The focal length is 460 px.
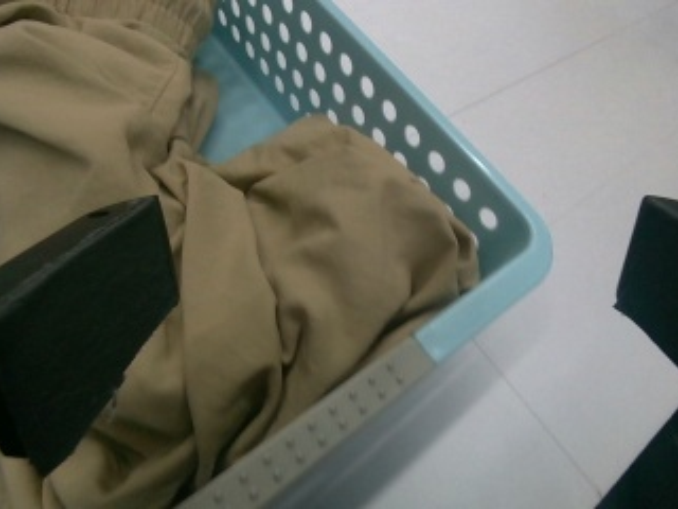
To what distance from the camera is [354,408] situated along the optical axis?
0.12m

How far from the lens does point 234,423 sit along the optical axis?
121 millimetres

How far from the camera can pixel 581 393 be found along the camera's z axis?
0.700 feet

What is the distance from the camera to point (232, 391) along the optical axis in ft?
0.38

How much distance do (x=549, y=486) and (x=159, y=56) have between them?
0.794 ft

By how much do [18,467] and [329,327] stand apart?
0.10 metres

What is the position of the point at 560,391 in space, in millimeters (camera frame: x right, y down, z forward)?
(105, 65, 213)

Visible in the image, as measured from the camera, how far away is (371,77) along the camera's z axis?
0.19 meters

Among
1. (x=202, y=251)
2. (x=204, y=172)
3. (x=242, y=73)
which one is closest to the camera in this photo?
(x=202, y=251)

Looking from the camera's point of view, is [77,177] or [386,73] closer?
[77,177]

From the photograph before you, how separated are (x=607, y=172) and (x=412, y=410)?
7.92 inches

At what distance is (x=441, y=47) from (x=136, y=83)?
0.717 feet

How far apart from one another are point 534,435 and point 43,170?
216 mm

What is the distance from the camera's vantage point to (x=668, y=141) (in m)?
0.30

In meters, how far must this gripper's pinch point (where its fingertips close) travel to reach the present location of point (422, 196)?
0.03

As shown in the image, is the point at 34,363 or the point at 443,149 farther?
the point at 443,149

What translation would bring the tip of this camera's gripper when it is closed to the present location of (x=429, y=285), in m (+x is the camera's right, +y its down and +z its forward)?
(0.018, 0.014, 0.034)

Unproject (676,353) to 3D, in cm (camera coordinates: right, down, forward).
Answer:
(5.7, 1.7, 7.4)

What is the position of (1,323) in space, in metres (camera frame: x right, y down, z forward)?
(-0.038, 0.008, 0.054)

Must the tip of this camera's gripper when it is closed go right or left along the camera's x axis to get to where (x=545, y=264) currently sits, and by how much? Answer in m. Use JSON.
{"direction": "right", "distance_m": 0.056}

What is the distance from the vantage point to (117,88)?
16.5 centimetres

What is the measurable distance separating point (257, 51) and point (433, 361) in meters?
0.20

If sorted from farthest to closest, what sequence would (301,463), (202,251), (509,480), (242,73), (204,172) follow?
1. (242,73)
2. (509,480)
3. (204,172)
4. (202,251)
5. (301,463)

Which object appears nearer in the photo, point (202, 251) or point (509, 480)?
point (202, 251)

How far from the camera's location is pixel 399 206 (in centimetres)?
13.2

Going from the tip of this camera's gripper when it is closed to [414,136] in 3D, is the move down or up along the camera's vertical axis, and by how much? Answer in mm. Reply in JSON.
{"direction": "up", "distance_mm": 42}

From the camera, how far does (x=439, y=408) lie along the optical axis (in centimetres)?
20.2
